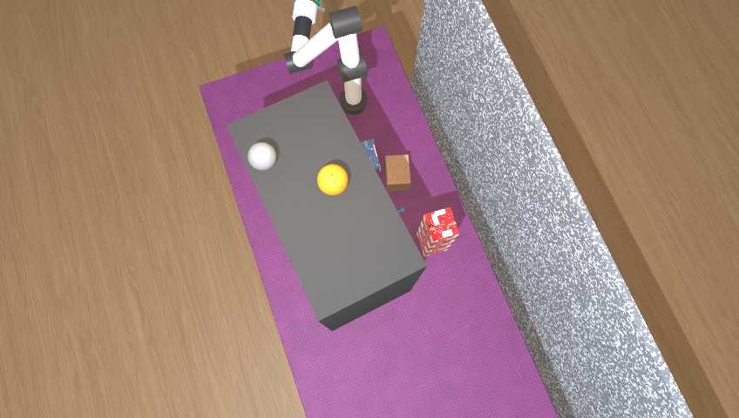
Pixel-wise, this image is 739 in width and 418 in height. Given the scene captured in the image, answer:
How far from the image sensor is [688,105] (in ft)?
7.767

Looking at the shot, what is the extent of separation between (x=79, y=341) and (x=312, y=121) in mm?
1585

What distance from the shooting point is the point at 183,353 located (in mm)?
2068

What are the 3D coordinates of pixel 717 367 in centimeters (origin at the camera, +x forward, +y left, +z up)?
(206.5, -136.4, -62.0)

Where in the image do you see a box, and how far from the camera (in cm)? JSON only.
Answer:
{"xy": [397, 172], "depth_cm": 143.6}

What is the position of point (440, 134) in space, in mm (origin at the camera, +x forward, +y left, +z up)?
(1956, -264, 277)

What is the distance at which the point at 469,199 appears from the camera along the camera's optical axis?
189.5cm

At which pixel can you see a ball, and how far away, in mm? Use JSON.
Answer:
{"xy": [261, 156], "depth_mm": 1016}

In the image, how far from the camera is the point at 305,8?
152.6 centimetres

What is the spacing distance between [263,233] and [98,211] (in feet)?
3.769

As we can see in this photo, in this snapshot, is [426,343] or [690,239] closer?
[426,343]

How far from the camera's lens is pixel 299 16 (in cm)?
153.4

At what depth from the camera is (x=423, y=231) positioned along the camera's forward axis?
1.330 m

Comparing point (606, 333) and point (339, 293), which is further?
point (606, 333)

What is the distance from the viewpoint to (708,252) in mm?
2188

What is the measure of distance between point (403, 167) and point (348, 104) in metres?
0.257

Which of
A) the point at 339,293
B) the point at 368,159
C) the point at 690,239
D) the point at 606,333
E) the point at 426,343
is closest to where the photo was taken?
the point at 339,293

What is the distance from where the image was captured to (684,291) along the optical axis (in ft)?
7.034

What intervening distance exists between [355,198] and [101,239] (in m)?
1.580
